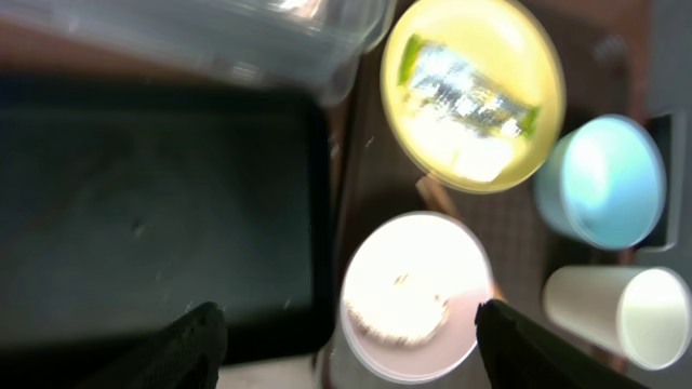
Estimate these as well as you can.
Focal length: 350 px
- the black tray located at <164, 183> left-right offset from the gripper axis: 133 mm left.
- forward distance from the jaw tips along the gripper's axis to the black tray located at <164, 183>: 161 mm.
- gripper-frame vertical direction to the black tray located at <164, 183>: Down.
